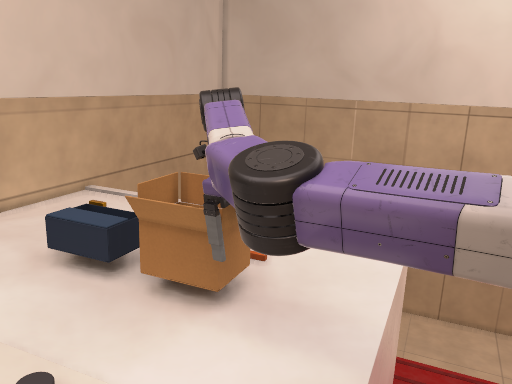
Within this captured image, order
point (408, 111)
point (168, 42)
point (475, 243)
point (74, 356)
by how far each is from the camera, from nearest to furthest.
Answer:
point (475, 243), point (74, 356), point (168, 42), point (408, 111)

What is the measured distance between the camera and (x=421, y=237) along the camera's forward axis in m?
0.380

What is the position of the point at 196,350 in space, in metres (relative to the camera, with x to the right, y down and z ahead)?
(-0.107, 0.286, 0.790)

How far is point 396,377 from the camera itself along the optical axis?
203.0 centimetres

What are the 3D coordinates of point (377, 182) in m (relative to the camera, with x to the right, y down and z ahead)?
(0.112, -0.009, 0.404)

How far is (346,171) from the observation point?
0.432 metres

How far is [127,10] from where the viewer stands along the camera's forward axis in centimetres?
197.7

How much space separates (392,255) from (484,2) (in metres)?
2.276

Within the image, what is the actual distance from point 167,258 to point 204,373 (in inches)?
11.52

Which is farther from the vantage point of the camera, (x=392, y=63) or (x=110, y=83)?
(x=392, y=63)

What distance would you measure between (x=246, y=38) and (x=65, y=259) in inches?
77.99

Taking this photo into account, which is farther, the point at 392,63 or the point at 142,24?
the point at 392,63

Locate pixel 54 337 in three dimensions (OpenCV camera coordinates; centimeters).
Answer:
(-37.4, 27.0, 81.4)

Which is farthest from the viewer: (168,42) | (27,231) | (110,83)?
(168,42)

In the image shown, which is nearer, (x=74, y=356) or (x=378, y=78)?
(x=74, y=356)

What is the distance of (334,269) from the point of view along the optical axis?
3.798 feet

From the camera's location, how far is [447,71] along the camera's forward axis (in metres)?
2.311

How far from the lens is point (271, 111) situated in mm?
2758

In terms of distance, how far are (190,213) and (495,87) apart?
6.607 feet

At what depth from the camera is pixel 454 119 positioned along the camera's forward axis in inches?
92.34

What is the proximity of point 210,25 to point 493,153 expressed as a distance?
1751 millimetres

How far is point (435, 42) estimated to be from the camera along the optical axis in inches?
90.78

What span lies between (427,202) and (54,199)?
1638mm
